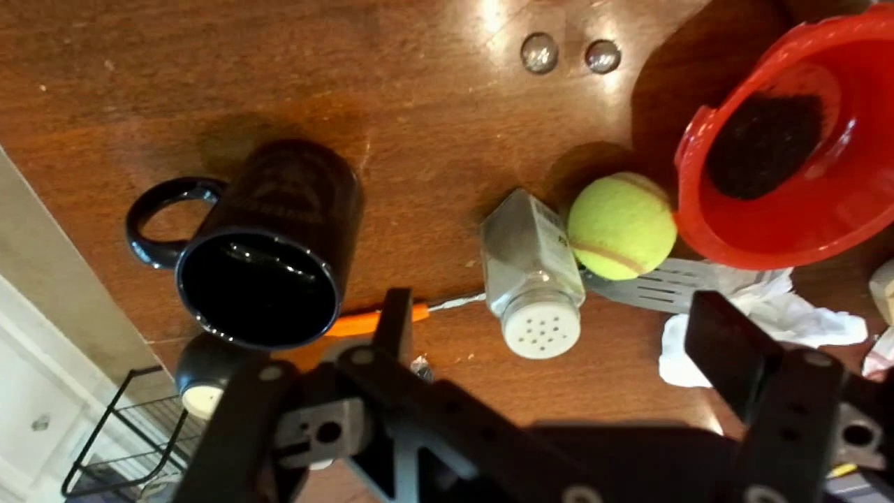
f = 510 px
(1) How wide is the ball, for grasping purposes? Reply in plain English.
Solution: The real-world width of the ball is close to 2.3 inches.
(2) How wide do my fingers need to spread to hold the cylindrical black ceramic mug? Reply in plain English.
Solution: The estimated width of the cylindrical black ceramic mug is 4.1 inches.
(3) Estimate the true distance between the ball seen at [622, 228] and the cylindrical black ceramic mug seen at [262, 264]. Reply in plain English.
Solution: The straight-line distance between the ball seen at [622, 228] and the cylindrical black ceramic mug seen at [262, 264] is 8.1 inches.
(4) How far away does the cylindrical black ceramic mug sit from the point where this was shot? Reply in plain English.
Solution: The cylindrical black ceramic mug is at a depth of 11.6 inches.
